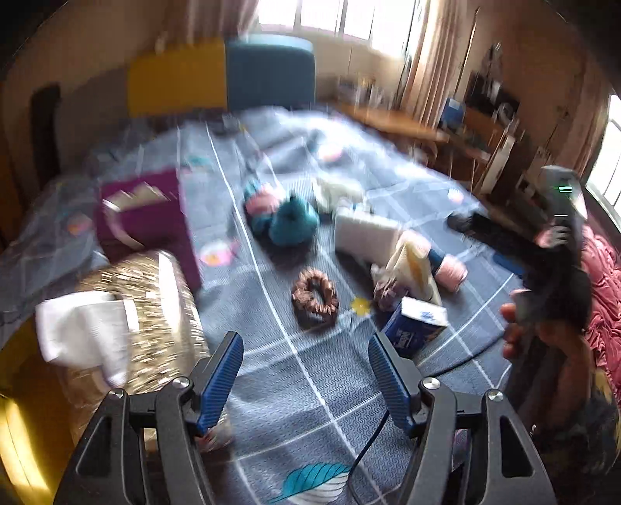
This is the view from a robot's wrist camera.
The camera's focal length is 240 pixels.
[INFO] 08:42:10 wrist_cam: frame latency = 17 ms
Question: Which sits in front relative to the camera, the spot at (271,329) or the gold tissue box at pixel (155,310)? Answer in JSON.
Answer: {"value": "gold tissue box at pixel (155,310)"}

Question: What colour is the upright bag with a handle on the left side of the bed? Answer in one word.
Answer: Purple

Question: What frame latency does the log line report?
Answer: The log line reports a frame latency of 17 ms.

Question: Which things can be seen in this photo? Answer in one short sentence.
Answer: A bed with a patterned cover, a bag, a shiny tissue holder, a scrunchie, a small box, curtains and black gripper fingers are in view.

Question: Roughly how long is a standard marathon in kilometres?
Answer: A standard marathon is about 42 kilometres long.

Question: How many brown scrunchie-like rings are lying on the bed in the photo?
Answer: There is one brown scrunchie-like ring on the bed.

